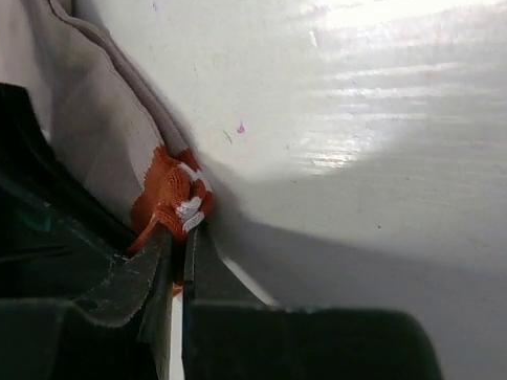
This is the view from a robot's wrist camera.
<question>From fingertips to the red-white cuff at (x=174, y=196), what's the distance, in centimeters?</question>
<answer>about 1.8 cm</answer>
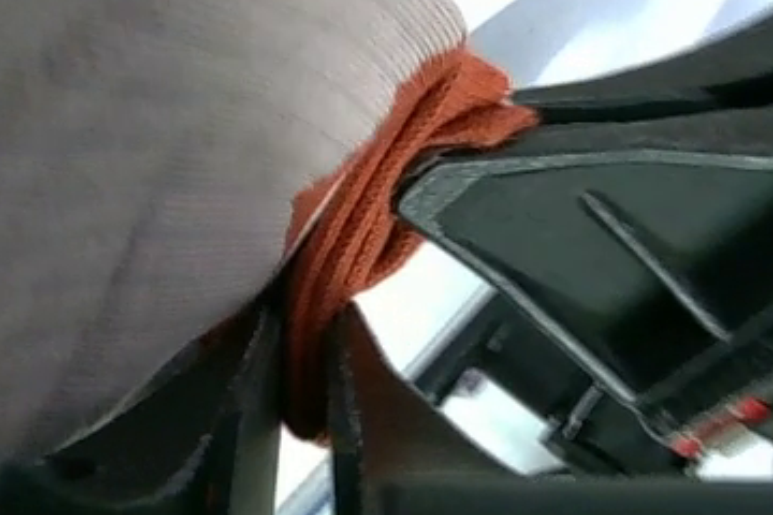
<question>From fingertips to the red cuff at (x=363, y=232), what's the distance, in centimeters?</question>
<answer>about 2.0 cm</answer>
